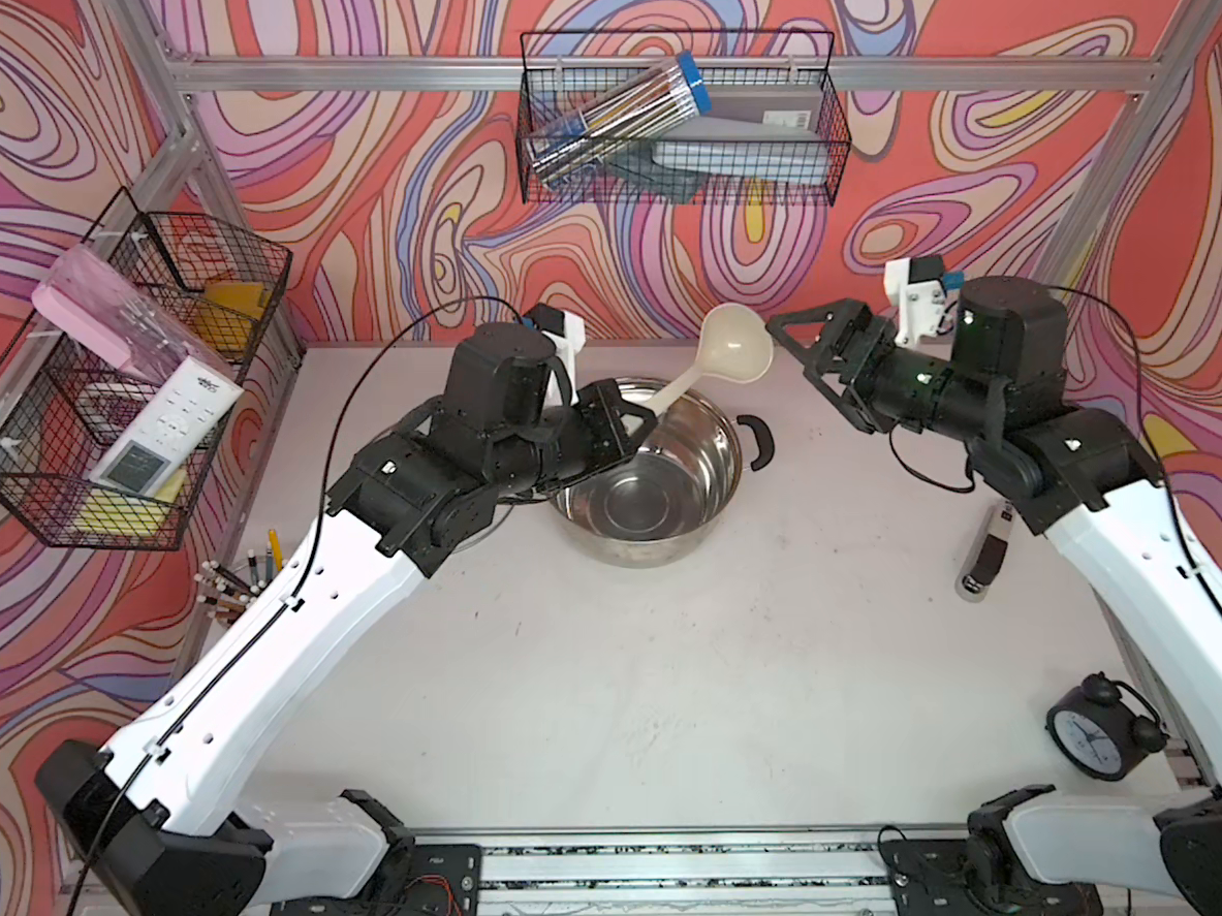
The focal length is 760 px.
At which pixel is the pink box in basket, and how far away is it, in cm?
(82, 287), 75.2 cm
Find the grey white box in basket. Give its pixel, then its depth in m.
(771, 131), 0.900 m
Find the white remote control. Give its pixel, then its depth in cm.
(183, 410), 69.3 cm
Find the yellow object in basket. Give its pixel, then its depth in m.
(226, 311), 0.792 m
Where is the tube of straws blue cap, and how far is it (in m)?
(674, 94), 0.789 m
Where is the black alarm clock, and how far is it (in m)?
(1072, 720), 0.813 m
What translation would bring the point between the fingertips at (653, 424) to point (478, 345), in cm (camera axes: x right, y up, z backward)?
-12.2, 5.4, 19.0
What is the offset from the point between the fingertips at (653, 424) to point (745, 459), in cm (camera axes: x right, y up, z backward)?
12.6, -4.6, -26.3
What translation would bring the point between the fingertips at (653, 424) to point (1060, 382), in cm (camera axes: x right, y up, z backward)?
27.4, 3.1, 15.8
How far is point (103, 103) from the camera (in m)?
0.82
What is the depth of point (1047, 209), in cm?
109.1
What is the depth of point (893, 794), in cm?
80.8
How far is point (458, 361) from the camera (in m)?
0.49
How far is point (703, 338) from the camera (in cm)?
82.3
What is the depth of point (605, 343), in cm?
126.7
